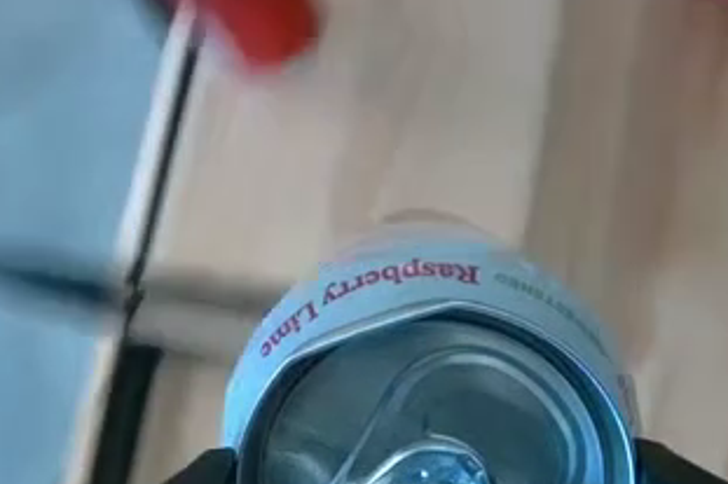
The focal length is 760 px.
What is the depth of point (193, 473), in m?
0.096
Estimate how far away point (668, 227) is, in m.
0.409
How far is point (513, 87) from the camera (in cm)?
39.2
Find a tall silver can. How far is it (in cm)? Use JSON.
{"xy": [431, 415], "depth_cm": 10.2}
